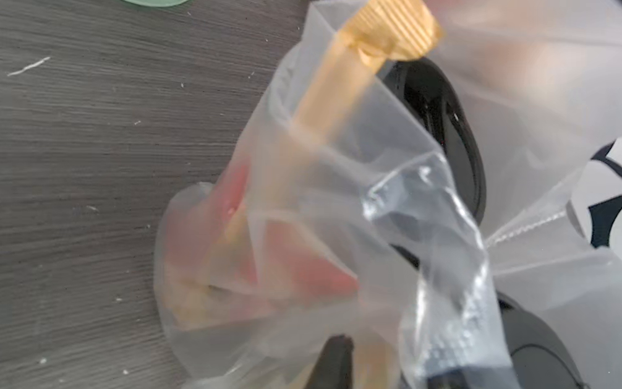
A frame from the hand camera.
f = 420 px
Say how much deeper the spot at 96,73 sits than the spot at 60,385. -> 5.1 centimeters
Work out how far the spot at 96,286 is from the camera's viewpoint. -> 24.3 centimeters
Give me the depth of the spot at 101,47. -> 28.1 centimeters
